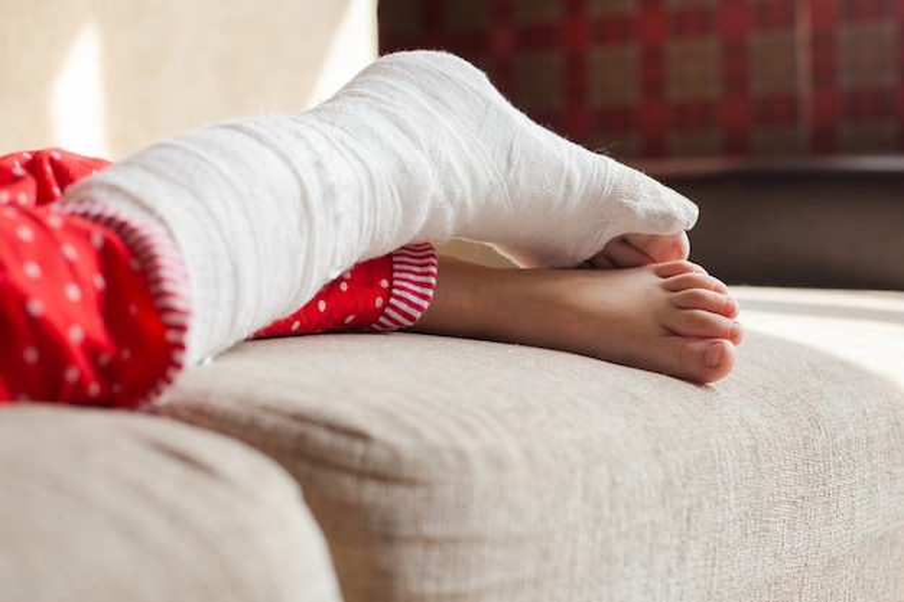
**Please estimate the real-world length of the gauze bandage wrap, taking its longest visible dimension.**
around 31.0 cm

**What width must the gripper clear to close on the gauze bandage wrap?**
around 8.9 cm

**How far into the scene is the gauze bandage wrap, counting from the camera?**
around 89.8 cm

